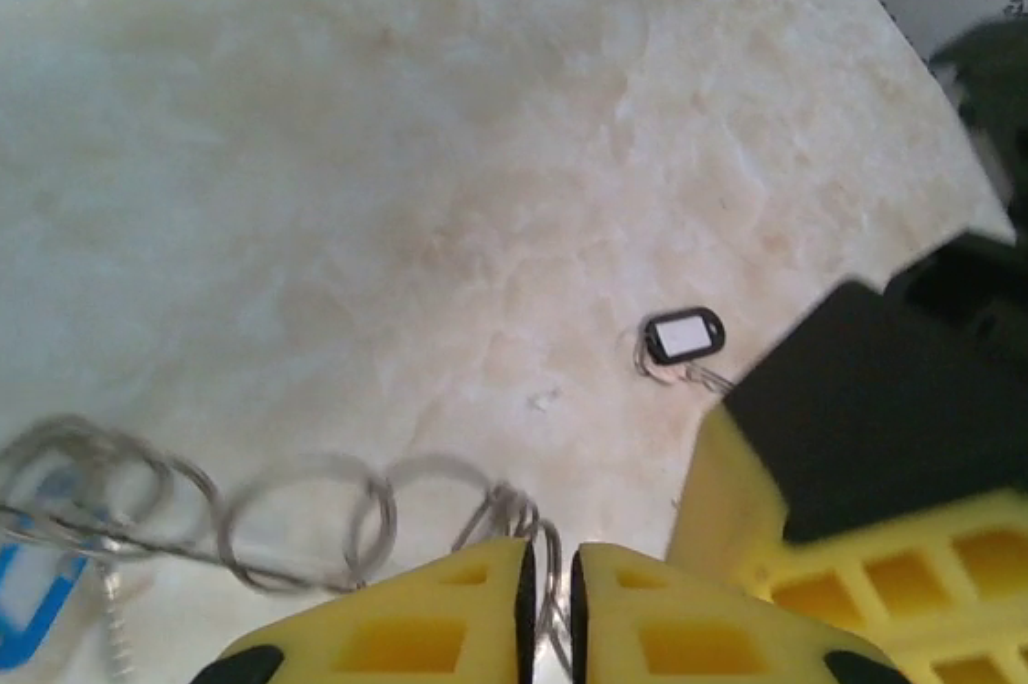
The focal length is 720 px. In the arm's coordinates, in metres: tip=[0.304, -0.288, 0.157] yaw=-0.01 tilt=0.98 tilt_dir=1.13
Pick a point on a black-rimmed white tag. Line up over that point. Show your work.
Black-rimmed white tag: at (685, 335)
Going straight down, the gripper lands at: (289, 598)
Error right in the picture ≈ 0.149 m
Error up in the picture ≈ 0.110 m
Picture right, in the arm's axes = (cos(yaw), sin(yaw)) = (cos(-0.01), sin(-0.01)) = (1.000, -0.010)
Picture up, in the arm's axes = (-sin(yaw), cos(yaw)) = (0.010, 1.000)
Move = error right * picture right + error up * picture up = 0.149 * (1.000, -0.010) + 0.110 * (0.010, 1.000) = (0.150, 0.109) m
Target = tip + move = (0.304, -0.288) + (0.150, 0.109) = (0.454, -0.179) m
Length of the move = sqrt(0.150^2 + 0.109^2) = 0.185 m
Already lined up (within 0.02 m)? 0.185 >= 0.02, so no
